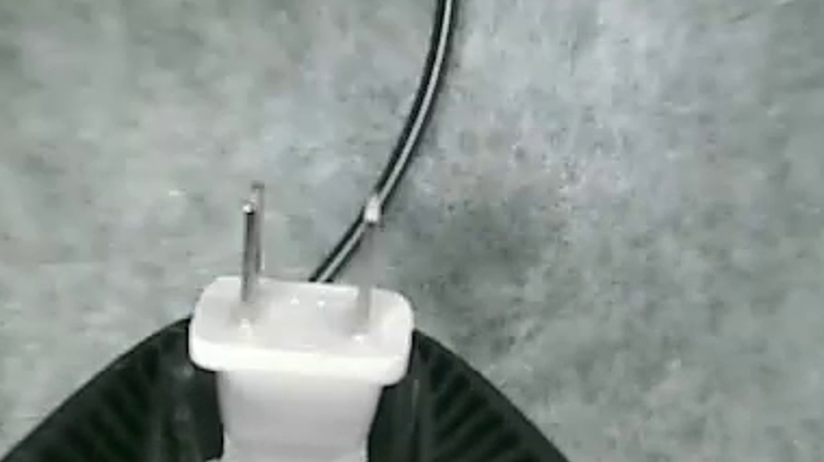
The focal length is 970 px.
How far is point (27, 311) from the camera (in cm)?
17.5
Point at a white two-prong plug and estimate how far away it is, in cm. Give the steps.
Position in the image: (302, 354)
Opposite edges: (190, 340), (370, 425)
Apparent span = √((370 − 190)² + (425 − 340)²) = 199 px
Real span ≈ 2.5 cm
Distance = focal length × real span / apparent span = 970 × 2.5 / 199 = 12.2 cm
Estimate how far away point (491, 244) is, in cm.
18.2
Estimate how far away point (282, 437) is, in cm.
12.3
